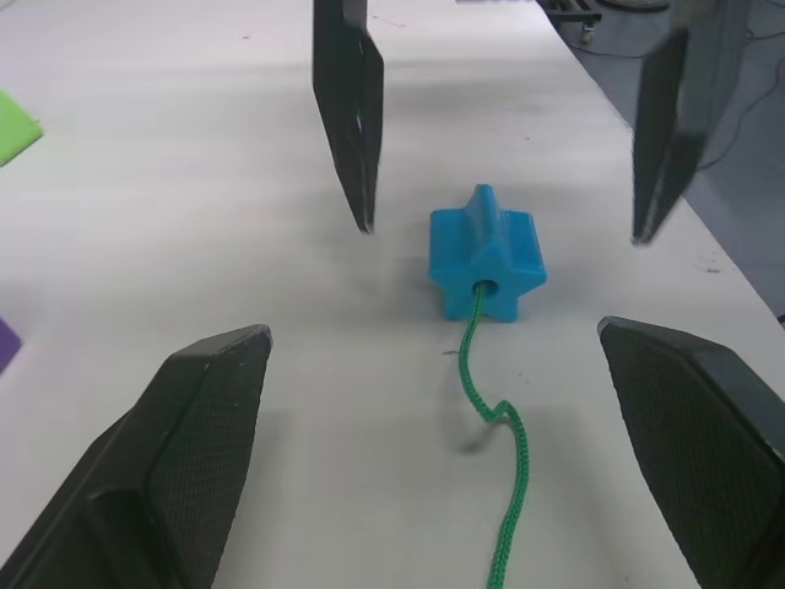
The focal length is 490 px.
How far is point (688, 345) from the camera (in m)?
0.076
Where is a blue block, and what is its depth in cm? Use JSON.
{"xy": [481, 242], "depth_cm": 13.2}
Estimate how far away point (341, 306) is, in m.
0.153
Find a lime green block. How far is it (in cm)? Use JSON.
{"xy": [20, 131], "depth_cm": 22.6}
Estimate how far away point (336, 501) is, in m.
0.112
